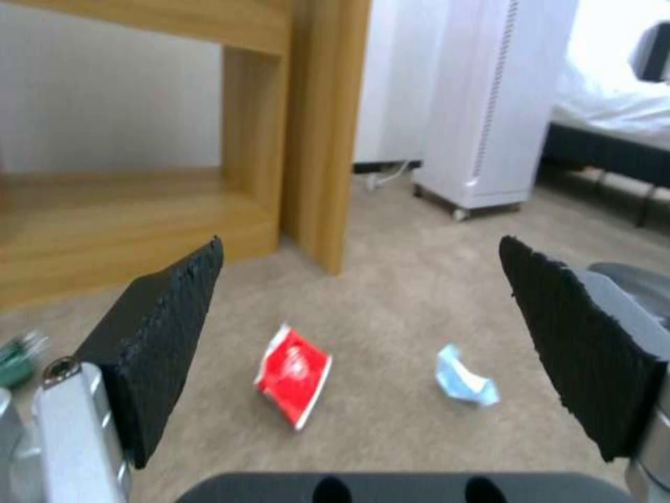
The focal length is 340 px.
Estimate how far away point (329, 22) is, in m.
0.767
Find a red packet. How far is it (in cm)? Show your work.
Position in the image: (294, 369)
Opposite edges: (261, 361), (320, 392)
Span in the image = sqrt((320 - 261)^2 + (392 - 361)^2) = 67 px
True span: about 9.6 cm
Distance = focal length * true span / span in the image = 340 * 9.6 / 67 = 48.7 cm
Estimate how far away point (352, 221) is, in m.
1.187
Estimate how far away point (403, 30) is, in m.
1.607
